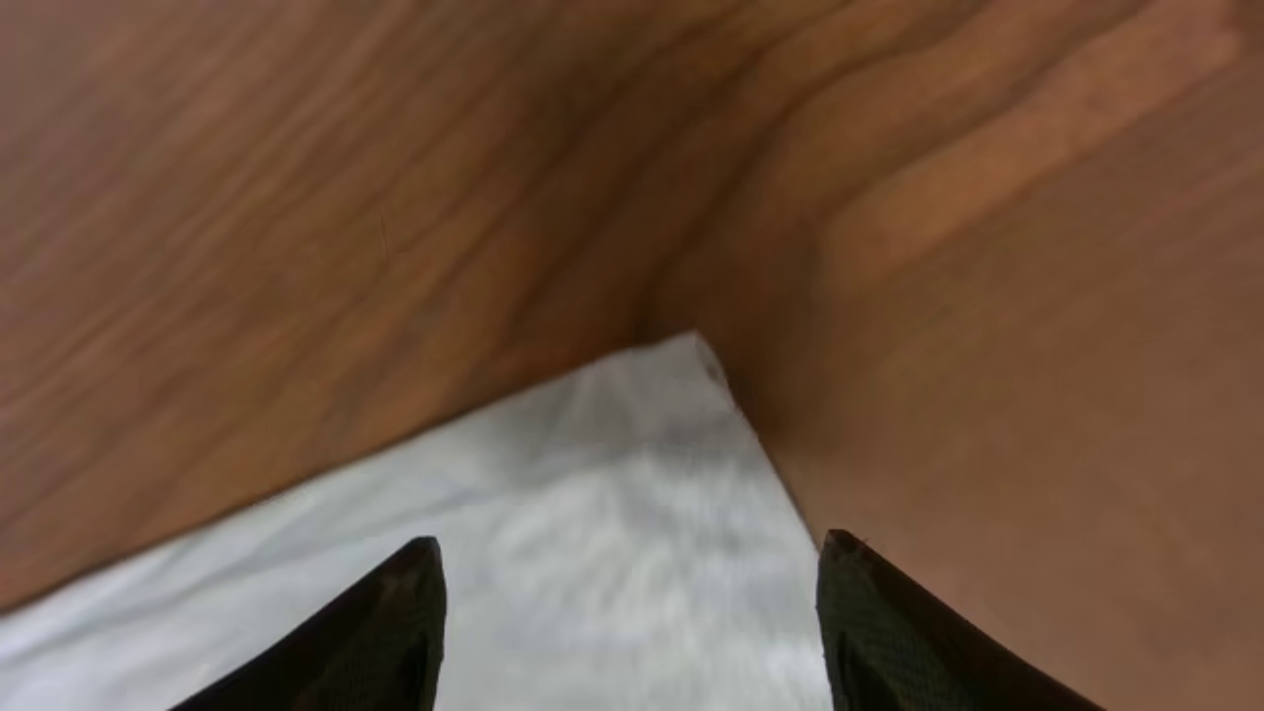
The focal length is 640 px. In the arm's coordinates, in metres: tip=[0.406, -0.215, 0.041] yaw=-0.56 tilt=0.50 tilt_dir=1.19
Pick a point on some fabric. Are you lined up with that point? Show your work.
Fabric: at (595, 494)
Spot straight below the gripper: (648, 521)
Error right in the picture ~ -0.012 m
Error up in the picture ~ 0.006 m
Picture right, in the arm's axes = (cos(yaw), sin(yaw)) = (cos(-0.56), sin(-0.56)) = (0.847, -0.531)
Picture up, in the arm's axes = (-sin(yaw), cos(yaw)) = (0.531, 0.847)
Move = error right * picture right + error up * picture up = -0.012 * (0.847, -0.531) + 0.006 * (0.531, 0.847) = (-0.007, 0.011) m
New position = tip + move = (0.406, -0.215) + (-0.007, 0.011) = (0.399, -0.204) m
Length of the move = sqrt((-0.007)**2 + 0.011**2) = 0.013 m
Lined up (within 0.02 m)? 0.013 < 0.02, so yes
